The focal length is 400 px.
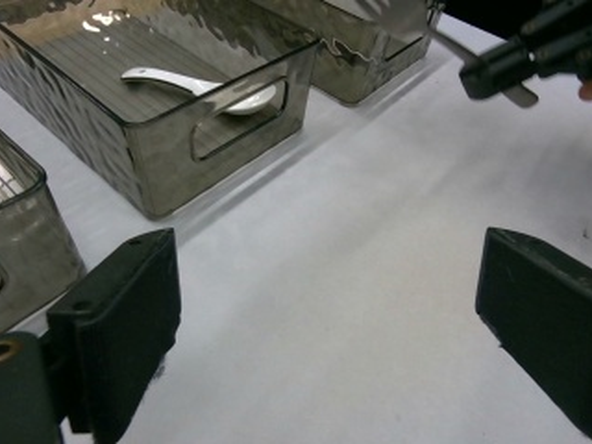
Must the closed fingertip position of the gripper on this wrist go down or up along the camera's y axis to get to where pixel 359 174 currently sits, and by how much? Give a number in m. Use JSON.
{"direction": "up", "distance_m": 0.044}

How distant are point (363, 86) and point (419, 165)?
8.6cm

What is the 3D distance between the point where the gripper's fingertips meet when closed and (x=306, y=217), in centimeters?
16.0

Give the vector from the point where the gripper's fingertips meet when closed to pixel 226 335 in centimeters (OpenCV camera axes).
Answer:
(-4.7, 5.3, 10.2)

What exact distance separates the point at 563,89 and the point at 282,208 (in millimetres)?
360

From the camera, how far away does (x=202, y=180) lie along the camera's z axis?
0.861 ft

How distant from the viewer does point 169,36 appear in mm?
387

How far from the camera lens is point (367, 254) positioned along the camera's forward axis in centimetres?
26.0

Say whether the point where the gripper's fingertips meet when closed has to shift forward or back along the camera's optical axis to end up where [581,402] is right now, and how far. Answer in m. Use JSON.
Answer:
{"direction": "back", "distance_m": 0.044}

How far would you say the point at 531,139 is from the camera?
36.4cm

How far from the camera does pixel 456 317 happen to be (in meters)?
0.239

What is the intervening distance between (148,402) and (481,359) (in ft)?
0.586

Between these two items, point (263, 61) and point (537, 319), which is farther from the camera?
point (263, 61)

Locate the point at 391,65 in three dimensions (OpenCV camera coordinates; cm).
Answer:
(8.9, -14.5, 37.2)

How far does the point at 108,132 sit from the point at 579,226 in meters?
0.332

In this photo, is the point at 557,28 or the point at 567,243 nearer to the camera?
the point at 557,28

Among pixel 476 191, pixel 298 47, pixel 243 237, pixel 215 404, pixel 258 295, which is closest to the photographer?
pixel 215 404

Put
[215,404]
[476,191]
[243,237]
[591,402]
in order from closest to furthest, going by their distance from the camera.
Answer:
[591,402], [215,404], [243,237], [476,191]

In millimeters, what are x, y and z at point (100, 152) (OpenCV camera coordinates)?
(-118, -42, 243)

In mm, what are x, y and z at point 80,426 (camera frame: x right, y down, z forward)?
(-37, 35, 69)

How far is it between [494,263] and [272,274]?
166 mm

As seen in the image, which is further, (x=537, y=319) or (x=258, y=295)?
(x=258, y=295)

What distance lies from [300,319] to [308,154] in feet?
0.453

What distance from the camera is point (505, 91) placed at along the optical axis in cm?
27.2

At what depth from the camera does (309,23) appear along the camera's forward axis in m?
0.332

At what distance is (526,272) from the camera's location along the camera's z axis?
0.263 feet

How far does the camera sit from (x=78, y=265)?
21.7cm
